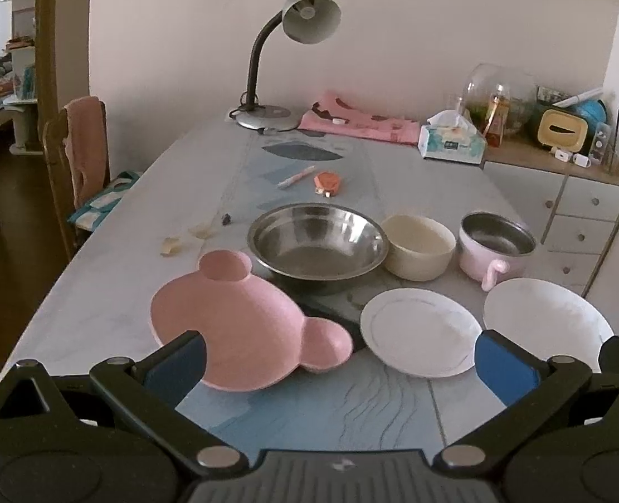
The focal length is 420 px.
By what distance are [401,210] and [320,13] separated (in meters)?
0.530

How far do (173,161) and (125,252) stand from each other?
1.129ft

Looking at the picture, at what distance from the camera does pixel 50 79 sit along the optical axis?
2273mm

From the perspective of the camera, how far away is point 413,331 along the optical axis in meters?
0.498

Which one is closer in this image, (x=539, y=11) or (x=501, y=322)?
(x=501, y=322)

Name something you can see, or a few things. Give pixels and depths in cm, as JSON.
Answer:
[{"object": "pink bear-shaped plastic plate", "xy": [239, 331], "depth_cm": 47.0}]

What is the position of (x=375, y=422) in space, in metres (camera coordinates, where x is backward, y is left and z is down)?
(-0.385, -0.063, 0.170)

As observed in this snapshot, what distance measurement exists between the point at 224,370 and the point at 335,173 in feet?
1.846

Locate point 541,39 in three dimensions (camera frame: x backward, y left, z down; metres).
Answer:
(-1.129, -0.784, -0.722)

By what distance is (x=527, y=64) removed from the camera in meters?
1.185

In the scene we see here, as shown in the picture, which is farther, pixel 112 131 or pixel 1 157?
pixel 1 157

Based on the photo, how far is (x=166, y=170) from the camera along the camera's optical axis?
82.0 centimetres

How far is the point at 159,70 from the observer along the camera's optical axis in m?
1.231

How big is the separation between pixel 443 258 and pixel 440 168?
49.6 cm

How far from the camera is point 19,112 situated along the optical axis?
2.518 m

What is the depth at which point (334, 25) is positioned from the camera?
896mm

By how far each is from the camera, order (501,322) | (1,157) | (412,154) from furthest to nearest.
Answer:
(1,157), (412,154), (501,322)

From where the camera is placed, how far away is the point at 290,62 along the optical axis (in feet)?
4.028
